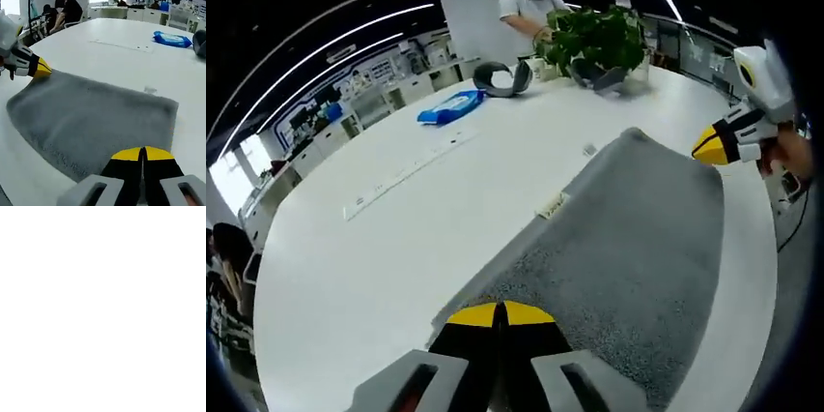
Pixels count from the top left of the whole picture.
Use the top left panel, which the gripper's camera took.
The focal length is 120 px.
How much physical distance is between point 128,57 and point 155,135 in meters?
0.263

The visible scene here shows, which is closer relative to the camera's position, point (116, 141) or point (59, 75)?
point (116, 141)

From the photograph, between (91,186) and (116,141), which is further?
(116,141)

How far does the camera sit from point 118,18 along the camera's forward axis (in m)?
2.713

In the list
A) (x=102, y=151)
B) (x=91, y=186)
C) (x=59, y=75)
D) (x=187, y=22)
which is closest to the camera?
(x=91, y=186)

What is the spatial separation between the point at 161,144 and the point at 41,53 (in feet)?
1.911

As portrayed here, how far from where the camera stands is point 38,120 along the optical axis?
200 millimetres

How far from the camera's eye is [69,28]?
0.750 meters

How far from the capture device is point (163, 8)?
2.141 m

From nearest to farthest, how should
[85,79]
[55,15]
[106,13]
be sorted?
[85,79] → [55,15] → [106,13]

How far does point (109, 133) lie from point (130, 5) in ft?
10.065

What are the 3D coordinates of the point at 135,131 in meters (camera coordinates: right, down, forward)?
(0.045, 0.042, 0.165)

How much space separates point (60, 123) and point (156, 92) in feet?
0.643

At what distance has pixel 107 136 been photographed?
167 mm

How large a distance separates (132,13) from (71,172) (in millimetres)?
2912

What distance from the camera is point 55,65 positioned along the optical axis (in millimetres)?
363

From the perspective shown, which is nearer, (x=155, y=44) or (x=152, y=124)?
(x=152, y=124)

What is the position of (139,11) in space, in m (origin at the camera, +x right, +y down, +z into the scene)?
(0.641, -2.010, 1.962)

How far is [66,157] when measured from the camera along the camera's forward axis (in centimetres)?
15.5

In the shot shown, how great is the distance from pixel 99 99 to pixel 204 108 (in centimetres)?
21.6

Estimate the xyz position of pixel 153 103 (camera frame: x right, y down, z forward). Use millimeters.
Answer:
(84, 1, 188)

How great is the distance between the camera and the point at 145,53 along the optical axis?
0.354m

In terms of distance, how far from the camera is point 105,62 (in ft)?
1.086
